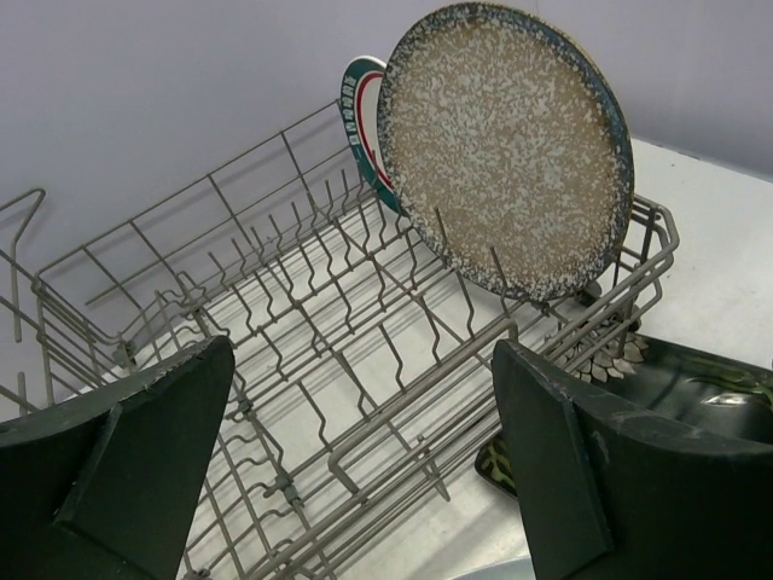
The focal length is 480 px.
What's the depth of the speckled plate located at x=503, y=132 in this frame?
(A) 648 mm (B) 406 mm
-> (B) 406 mm
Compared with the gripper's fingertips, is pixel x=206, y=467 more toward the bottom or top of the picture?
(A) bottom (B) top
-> (A) bottom
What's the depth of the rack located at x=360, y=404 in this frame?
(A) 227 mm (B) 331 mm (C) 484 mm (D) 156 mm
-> (C) 484 mm
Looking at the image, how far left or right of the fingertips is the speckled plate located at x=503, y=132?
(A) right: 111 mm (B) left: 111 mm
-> (A) right: 111 mm
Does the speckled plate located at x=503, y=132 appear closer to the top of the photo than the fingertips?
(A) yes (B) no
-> (A) yes
